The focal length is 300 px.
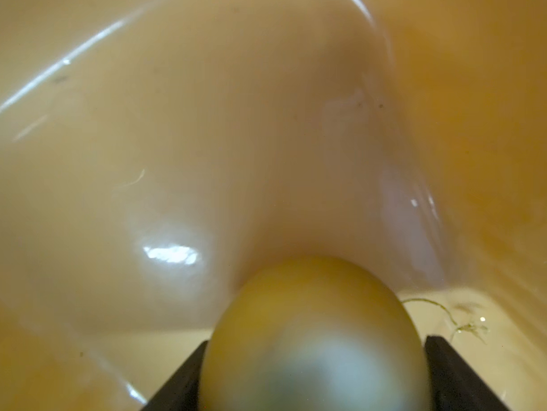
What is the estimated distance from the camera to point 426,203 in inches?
3.80

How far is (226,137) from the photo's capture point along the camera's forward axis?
0.299 ft

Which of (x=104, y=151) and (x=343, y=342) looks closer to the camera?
(x=343, y=342)

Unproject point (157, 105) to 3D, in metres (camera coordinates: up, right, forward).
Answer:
(0.026, -0.031, 0.088)

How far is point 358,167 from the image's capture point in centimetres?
9.3

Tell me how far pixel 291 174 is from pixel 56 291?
8.2cm

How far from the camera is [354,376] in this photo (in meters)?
0.068

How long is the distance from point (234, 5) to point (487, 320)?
0.135 meters

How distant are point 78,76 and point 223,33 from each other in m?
0.039

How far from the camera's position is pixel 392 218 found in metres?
0.099

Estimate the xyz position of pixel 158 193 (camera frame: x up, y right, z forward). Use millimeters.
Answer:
(4, -34, 98)

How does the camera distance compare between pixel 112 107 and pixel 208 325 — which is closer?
pixel 112 107

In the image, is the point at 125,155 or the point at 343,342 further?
the point at 125,155

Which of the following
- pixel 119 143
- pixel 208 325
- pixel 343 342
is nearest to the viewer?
pixel 343 342

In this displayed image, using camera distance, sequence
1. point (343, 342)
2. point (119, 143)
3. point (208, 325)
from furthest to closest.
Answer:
point (208, 325) > point (119, 143) > point (343, 342)

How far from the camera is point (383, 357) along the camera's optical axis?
7.0cm

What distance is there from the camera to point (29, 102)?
0.088 m

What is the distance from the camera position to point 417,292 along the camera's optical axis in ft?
0.355

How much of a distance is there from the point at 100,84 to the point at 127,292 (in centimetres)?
6.1

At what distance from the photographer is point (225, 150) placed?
0.093m

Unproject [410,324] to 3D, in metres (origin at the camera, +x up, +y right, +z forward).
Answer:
(-0.030, 0.037, 0.078)

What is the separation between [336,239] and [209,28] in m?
0.070

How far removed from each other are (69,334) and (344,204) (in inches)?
3.91
